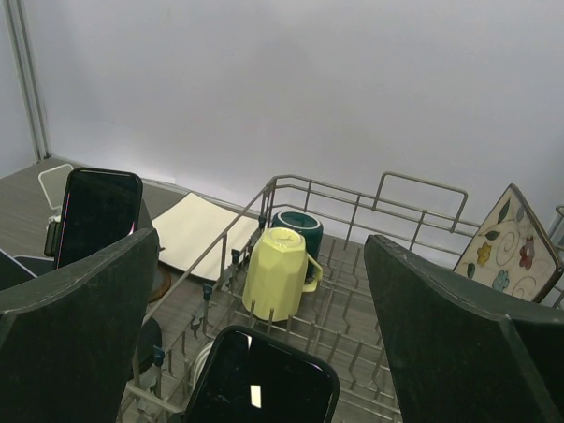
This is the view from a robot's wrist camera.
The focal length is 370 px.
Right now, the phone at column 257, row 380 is 0.099 m from the gripper tips.
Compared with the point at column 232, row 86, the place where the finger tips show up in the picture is lower.
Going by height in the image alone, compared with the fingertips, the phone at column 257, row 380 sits lower.
